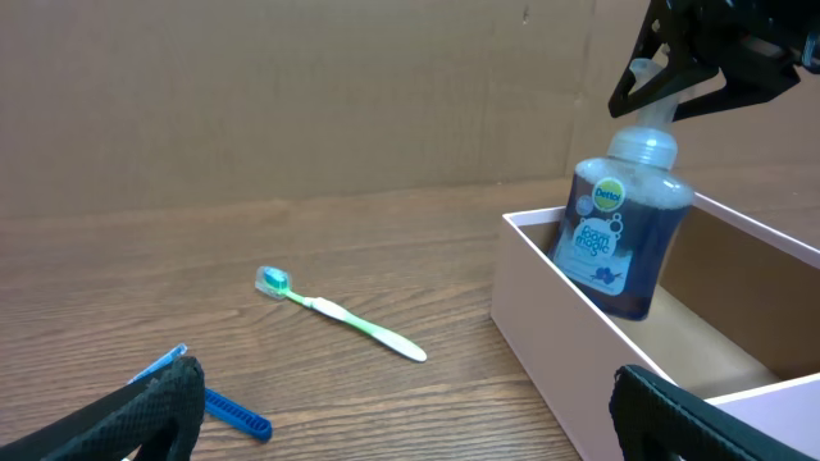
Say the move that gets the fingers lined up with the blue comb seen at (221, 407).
left by 131 millimeters, down by 161 millimeters
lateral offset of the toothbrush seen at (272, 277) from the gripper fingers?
left by 132 millimeters
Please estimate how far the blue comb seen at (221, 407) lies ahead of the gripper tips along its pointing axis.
130 millimeters
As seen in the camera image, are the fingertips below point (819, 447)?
no
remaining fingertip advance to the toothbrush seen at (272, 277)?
263 millimeters
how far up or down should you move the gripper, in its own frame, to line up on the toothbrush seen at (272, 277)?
down by 139 millimeters
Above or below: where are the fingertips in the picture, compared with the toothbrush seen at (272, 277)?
below
